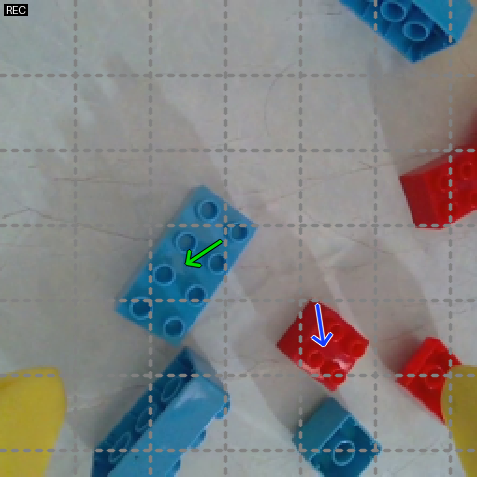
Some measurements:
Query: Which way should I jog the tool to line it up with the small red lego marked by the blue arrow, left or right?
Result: right
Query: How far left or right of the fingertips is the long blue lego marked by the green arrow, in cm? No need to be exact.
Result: left: 3
